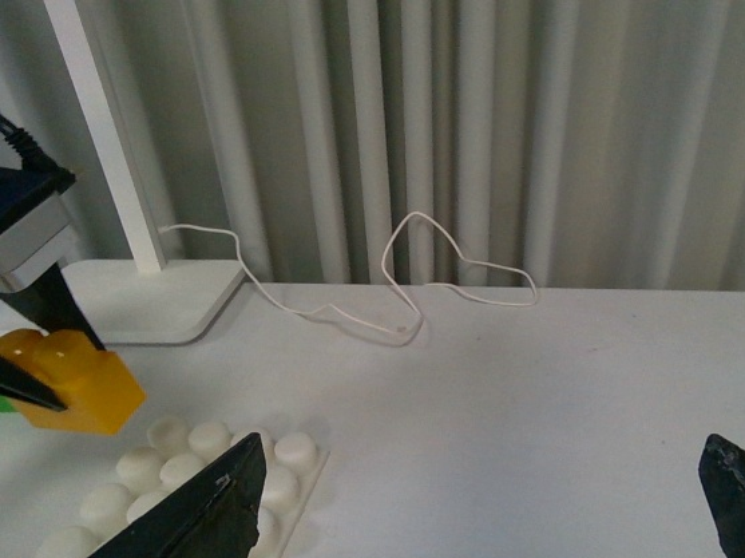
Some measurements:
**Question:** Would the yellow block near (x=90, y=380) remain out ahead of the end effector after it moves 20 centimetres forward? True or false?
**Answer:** false

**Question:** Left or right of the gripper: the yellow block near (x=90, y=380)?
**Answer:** left

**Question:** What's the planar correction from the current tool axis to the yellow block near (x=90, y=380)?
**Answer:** left: 18.4 centimetres / down: 9.2 centimetres

